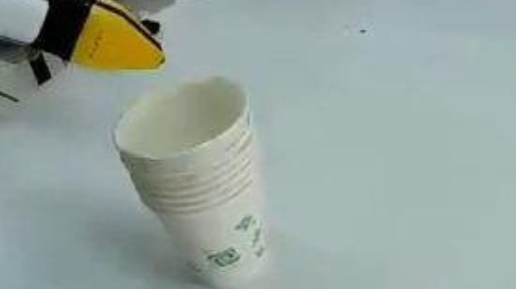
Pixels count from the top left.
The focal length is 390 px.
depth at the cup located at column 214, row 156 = 19 centimeters
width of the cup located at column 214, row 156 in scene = 7 centimeters
